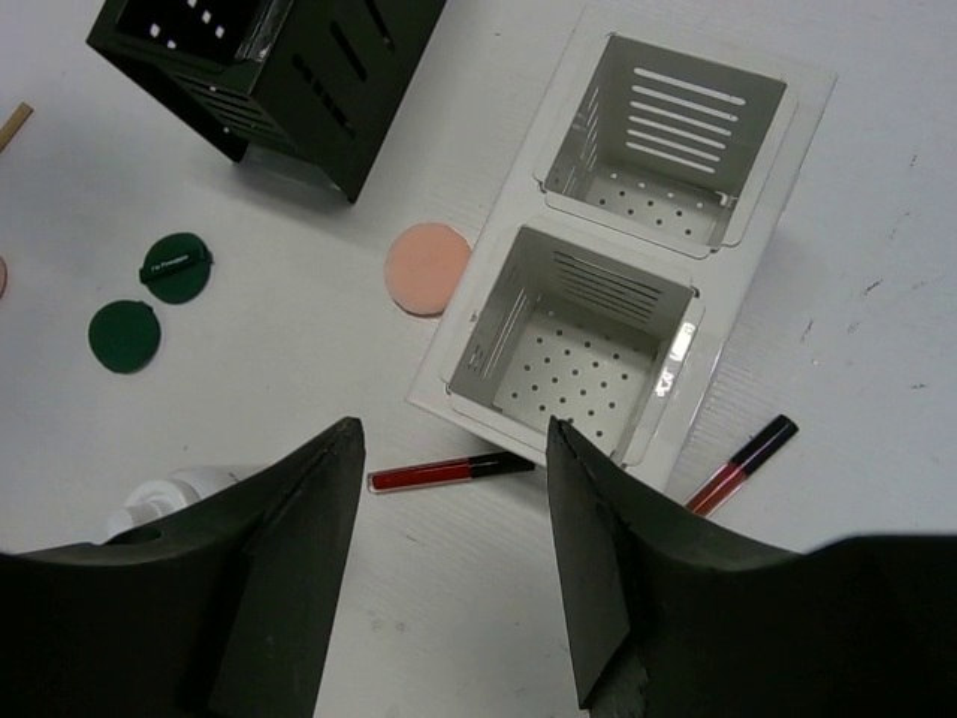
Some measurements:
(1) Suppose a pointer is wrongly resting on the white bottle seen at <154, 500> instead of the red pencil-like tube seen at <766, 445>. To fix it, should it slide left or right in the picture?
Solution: Right
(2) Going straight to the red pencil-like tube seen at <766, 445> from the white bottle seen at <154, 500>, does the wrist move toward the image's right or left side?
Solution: Right
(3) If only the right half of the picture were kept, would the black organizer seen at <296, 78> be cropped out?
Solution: Yes
